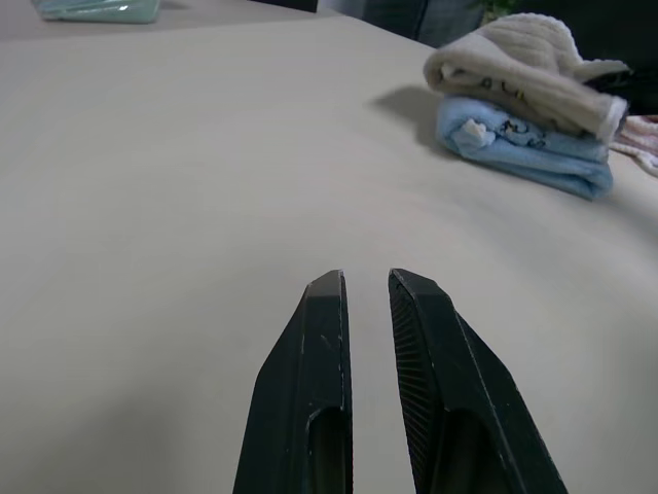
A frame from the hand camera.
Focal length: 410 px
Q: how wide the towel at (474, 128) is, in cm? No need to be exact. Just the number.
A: 4
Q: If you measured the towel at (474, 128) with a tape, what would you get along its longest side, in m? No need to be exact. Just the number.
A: 0.15
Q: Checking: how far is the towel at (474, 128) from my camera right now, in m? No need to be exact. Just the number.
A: 0.33
